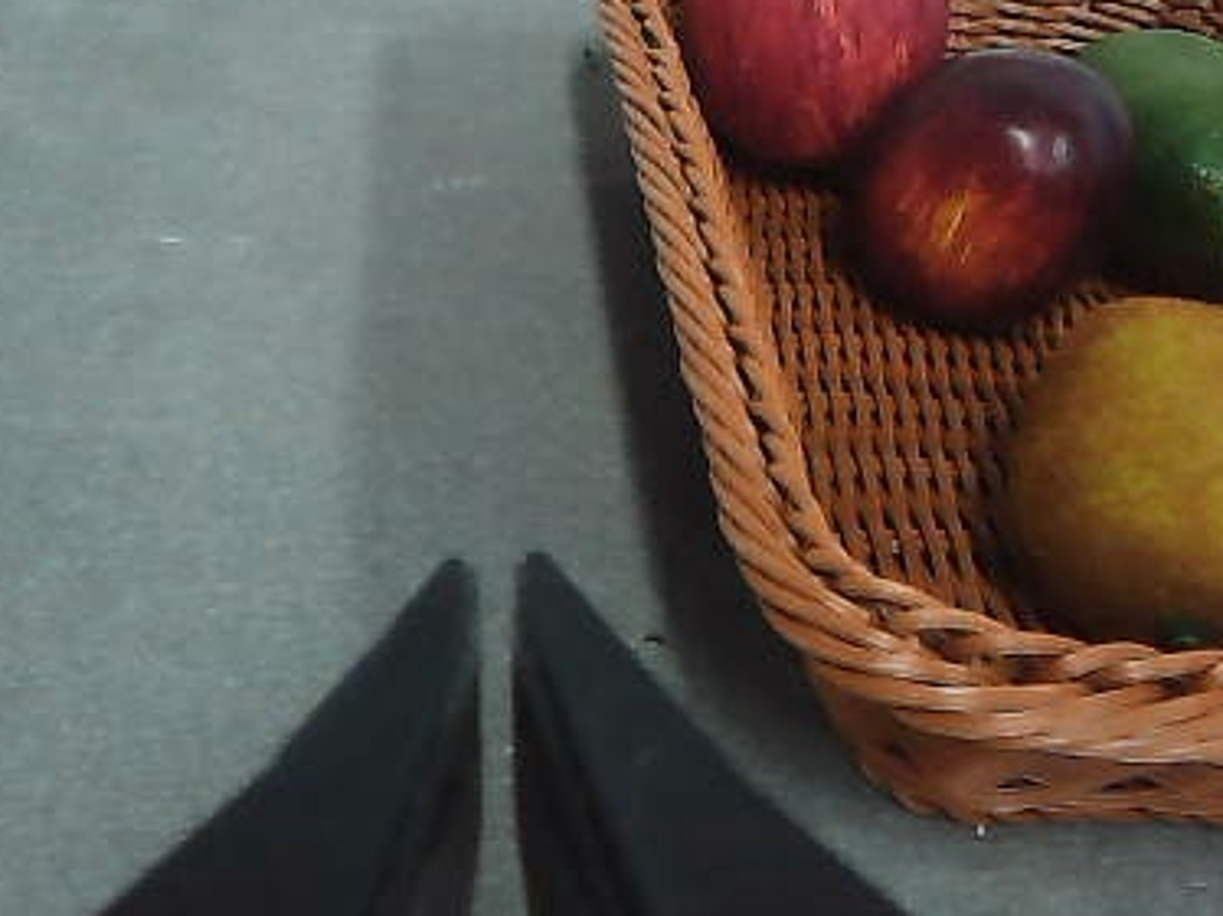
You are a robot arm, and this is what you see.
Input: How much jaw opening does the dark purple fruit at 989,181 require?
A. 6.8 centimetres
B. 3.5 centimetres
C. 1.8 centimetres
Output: A
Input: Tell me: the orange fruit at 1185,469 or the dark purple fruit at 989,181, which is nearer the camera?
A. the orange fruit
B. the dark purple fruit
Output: A
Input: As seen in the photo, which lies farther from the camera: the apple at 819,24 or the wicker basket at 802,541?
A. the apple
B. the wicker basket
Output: A
